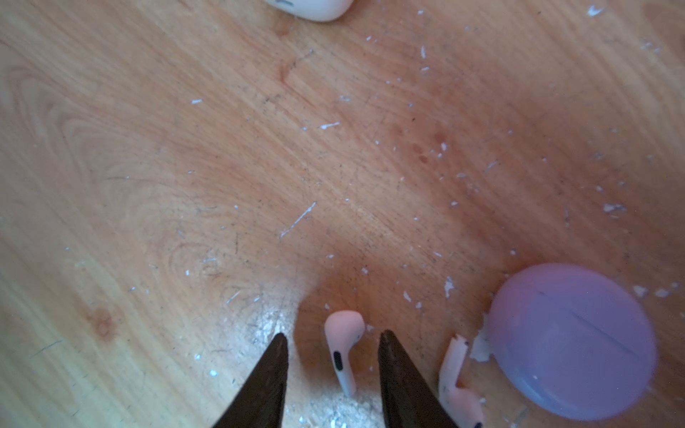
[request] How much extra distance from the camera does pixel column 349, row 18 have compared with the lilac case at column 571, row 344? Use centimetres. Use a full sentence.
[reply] In this image, pixel column 349, row 18 is behind the lilac case at column 571, row 344 by roughly 3.3 cm.
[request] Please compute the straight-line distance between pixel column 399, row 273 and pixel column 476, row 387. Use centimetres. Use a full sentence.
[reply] Pixel column 399, row 273 and pixel column 476, row 387 are 5.4 cm apart.
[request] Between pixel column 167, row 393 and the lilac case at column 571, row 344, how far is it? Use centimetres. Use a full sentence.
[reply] The vector from the lilac case at column 571, row 344 to pixel column 167, row 393 has a length of 16.4 cm.
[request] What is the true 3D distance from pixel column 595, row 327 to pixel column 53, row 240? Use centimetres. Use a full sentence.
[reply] Going straight from pixel column 595, row 327 to pixel column 53, row 240 covers 23.2 cm.
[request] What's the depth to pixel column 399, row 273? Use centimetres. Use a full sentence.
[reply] The estimated depth of pixel column 399, row 273 from the camera is 10.5 cm.
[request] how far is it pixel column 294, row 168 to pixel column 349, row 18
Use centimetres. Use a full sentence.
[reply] Between pixel column 294, row 168 and pixel column 349, row 18, the distance is 7.2 cm.
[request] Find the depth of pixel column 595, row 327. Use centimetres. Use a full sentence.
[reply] In this image, the depth of pixel column 595, row 327 is roughly 8.0 cm.
